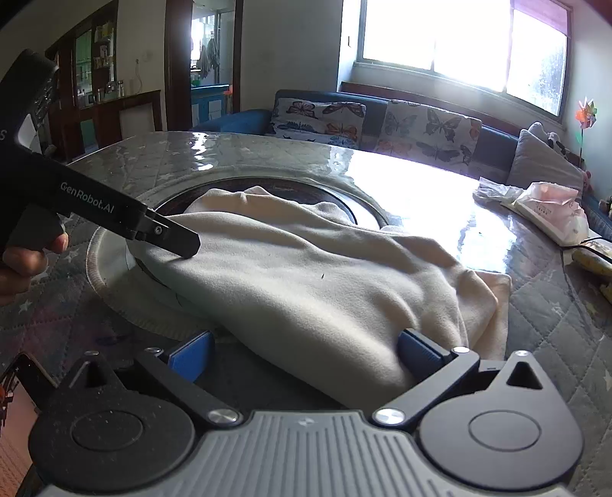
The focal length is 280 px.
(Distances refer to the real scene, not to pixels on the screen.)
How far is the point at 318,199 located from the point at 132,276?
225 millimetres

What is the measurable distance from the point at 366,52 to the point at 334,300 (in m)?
2.829

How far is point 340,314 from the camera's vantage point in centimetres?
14.7

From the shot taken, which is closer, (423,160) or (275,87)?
(423,160)

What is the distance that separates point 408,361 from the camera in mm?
118

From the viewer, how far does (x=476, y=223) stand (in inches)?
12.49

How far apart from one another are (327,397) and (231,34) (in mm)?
4561

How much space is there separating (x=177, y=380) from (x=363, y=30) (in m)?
2.919

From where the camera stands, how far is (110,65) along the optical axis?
83.52 inches

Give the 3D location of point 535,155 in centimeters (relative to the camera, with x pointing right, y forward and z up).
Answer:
(146.4, 127.0, 69.3)

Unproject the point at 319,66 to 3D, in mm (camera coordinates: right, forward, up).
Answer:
(96, 1676, 1414)

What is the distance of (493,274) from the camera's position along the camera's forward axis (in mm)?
193

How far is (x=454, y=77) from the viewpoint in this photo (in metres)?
1.916

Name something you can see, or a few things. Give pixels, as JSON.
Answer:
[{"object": "bright window", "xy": [459, 42]}, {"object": "garment", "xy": [306, 275]}]

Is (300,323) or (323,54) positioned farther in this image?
(323,54)

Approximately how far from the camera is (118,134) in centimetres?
234.0

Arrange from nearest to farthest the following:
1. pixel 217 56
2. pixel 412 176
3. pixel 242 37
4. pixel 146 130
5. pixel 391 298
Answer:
1. pixel 391 298
2. pixel 412 176
3. pixel 242 37
4. pixel 146 130
5. pixel 217 56

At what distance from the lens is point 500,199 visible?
1.244 feet
